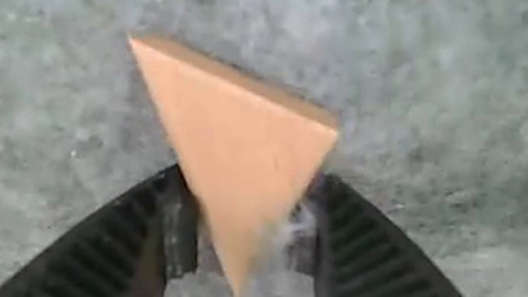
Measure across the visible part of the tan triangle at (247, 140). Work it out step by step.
Real size ~ 2.5 cm
Edges: (182, 168), (324, 108)
Apparent size = sqrt((324 - 182)**2 + (168 - 108)**2) = 154 px
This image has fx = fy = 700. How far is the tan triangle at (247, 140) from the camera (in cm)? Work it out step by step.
Distance = focal length * real size / apparent size = 700 * 2.5 / 154 = 11.4 cm
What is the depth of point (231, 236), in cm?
11.6
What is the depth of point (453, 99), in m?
0.115
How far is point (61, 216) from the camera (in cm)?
12.4
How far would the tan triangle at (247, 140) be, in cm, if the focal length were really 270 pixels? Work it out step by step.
Distance = focal length * real size / apparent size = 270 * 2.5 / 154 = 4.4 cm
